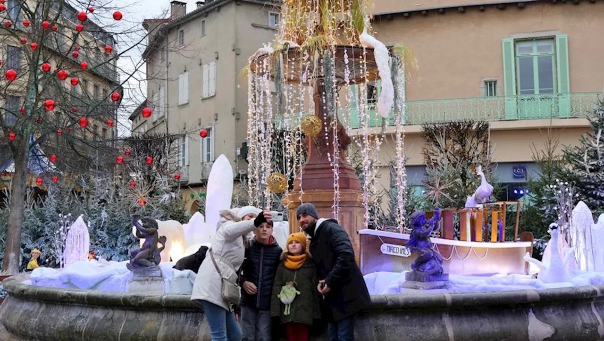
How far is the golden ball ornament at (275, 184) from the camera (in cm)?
803.9
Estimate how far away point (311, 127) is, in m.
8.12
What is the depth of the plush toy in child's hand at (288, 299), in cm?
497.9
